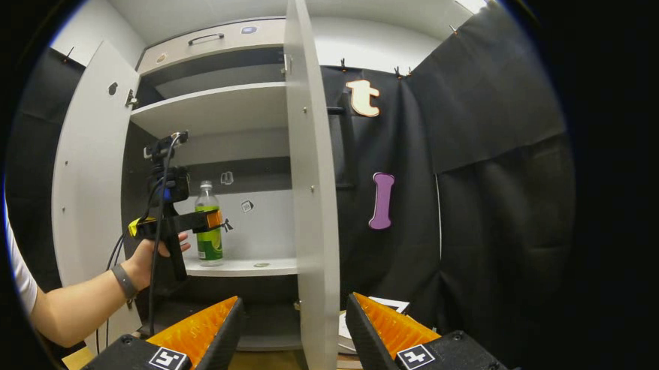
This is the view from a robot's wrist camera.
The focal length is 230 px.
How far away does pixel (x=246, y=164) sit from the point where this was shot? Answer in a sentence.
The camera sees pixel (x=246, y=164) at a depth of 75.0 centimeters.
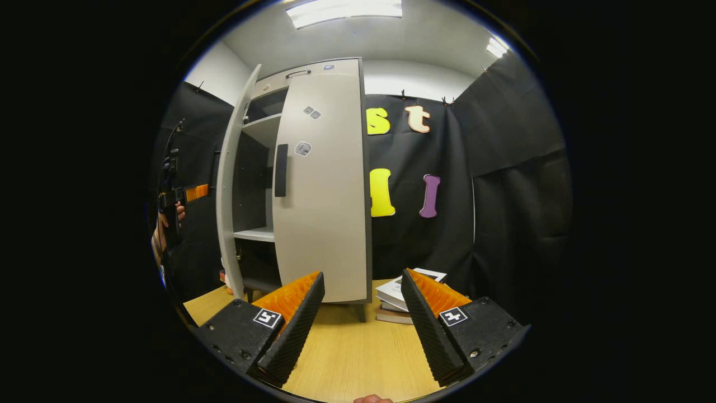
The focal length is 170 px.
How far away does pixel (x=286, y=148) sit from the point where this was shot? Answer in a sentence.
The camera sees pixel (x=286, y=148) at a depth of 37.1 centimeters.
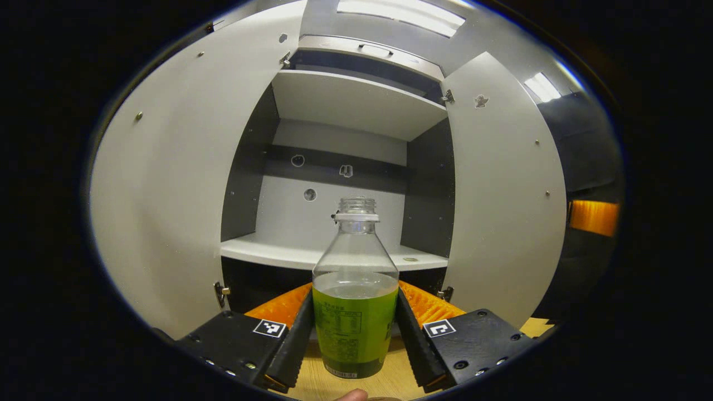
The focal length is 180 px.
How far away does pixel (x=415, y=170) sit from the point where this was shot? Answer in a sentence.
The camera sees pixel (x=415, y=170) at a depth of 56.5 centimeters.
